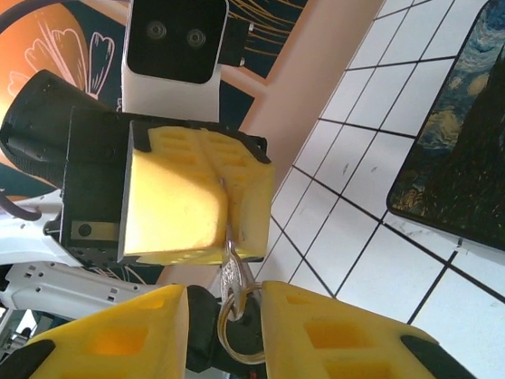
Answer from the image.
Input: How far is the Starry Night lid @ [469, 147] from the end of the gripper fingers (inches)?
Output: 8.0
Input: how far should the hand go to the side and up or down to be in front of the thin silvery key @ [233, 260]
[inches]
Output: right 0.1, up 0.4
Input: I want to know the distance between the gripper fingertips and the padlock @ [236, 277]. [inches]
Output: 0.3
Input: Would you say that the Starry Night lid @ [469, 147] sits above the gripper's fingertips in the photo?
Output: yes
